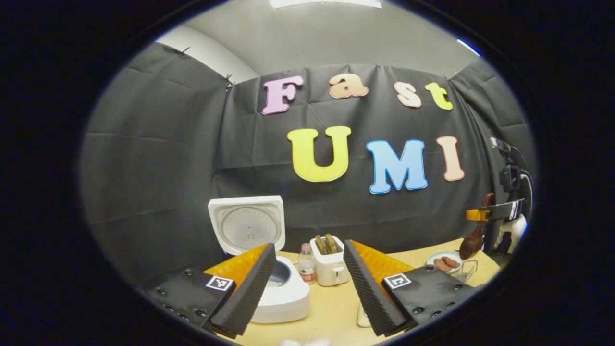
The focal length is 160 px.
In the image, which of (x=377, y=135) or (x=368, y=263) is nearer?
(x=368, y=263)

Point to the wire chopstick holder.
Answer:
(464,271)

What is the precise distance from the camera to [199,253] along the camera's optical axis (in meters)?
0.632

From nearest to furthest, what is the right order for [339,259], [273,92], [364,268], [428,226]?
[364,268]
[339,259]
[428,226]
[273,92]

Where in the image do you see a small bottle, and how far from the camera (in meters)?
(306, 263), 0.492 meters

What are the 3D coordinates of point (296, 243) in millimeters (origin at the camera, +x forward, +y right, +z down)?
(836, -67, 467)

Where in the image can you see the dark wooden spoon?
(472, 242)

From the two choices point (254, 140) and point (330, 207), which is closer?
point (330, 207)

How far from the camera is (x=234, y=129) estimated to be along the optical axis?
3.090 ft

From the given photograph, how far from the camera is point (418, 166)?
0.715 m

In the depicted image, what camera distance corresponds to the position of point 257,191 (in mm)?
892

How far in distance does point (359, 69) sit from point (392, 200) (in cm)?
102.4

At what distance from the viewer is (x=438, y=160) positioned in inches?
27.18

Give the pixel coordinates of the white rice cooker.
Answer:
(288, 300)

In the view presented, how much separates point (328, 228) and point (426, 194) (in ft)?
2.066

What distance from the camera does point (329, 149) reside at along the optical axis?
2.748 ft

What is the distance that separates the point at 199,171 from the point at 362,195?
3.175 feet

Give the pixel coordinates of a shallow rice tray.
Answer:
(362, 317)

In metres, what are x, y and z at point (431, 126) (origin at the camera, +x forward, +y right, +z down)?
(0.705, 0.804, -0.356)

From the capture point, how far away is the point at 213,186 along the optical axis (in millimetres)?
866

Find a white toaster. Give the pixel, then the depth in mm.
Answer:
(329, 262), 456 mm

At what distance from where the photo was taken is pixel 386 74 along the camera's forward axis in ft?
2.505

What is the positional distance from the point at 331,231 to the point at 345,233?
0.266 ft
